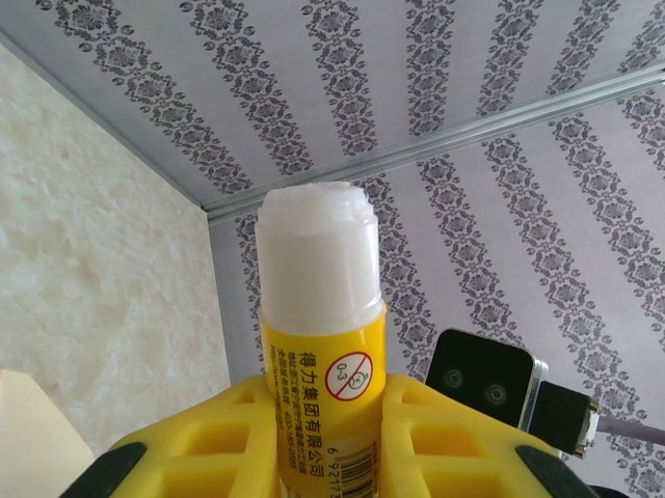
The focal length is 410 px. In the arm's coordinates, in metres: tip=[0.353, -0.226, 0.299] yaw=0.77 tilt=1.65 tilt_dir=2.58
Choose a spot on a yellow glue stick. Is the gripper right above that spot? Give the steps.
Yellow glue stick: at (322, 315)
Where the gripper would land: left of the picture
Gap right in the picture: about -0.026 m (measured in the arm's xy plane; from this camera angle, the point appears right of the landing spot)
Gap up in the picture: about -0.017 m
Picture right, in the arm's axes = (cos(yaw), sin(yaw)) = (cos(0.77), sin(0.77)) = (0.718, 0.696)
Picture up, in the arm's axes = (-sin(yaw), cos(yaw)) = (-0.696, 0.718)
Move = gap right * picture right + gap up * picture up = -0.026 * (0.718, 0.696) + (-0.017) * (-0.696, 0.718) = (-0.007, -0.030) m
New position = tip + move = (0.353, -0.226) + (-0.007, -0.030) = (0.346, -0.256) m
Distance to move = sqrt((-0.007)^2 + (-0.030)^2) = 0.031 m
Lined up (within 0.02 m)? 0.031 >= 0.02, so no
